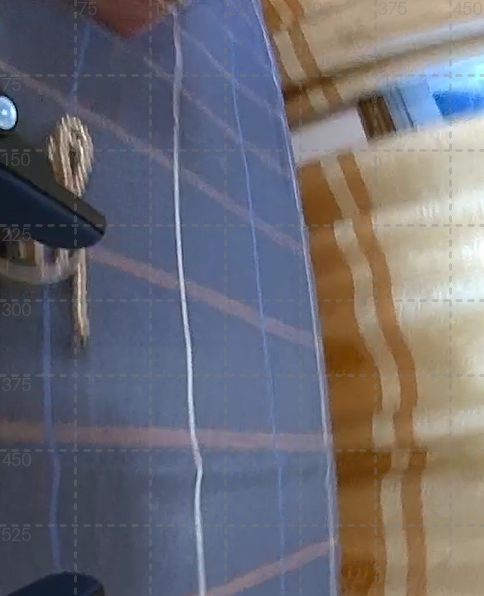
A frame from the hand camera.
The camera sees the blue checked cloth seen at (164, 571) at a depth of 20 centimeters.
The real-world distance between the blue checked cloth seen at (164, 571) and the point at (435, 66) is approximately 102 centimeters.
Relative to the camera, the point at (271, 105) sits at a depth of 51 centimeters.
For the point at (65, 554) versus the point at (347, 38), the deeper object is the point at (347, 38).
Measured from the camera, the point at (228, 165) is 38 centimeters away.
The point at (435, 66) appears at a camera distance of 84 centimeters.
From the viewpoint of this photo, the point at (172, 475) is 22 centimeters away.
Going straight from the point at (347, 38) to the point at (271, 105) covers 51 centimeters.
